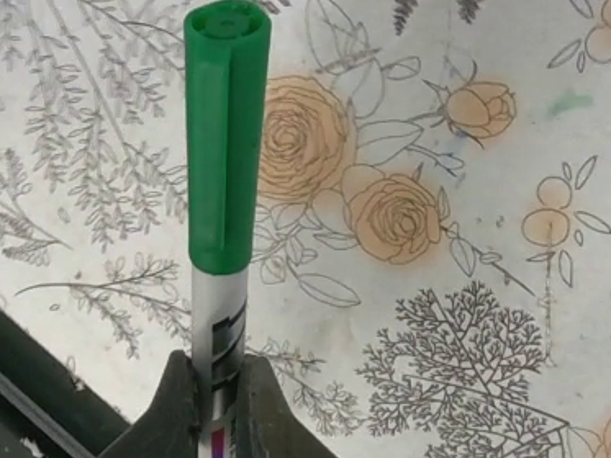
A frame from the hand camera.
I want to know how far the spot at column 608, row 125 is from the camera.
1) 6.0 cm
2) 9.1 cm
3) 13.7 cm
4) 20.8 cm
=> 4) 20.8 cm
The spot at column 587, row 31 is how far from the camera?
1) 104.4 cm
2) 60.8 cm
3) 20.7 cm
4) 35.4 cm
=> 3) 20.7 cm
Compute the depth of the spot at column 58, row 205 in camera coordinates.
1) 42.0 cm
2) 24.2 cm
=> 2) 24.2 cm
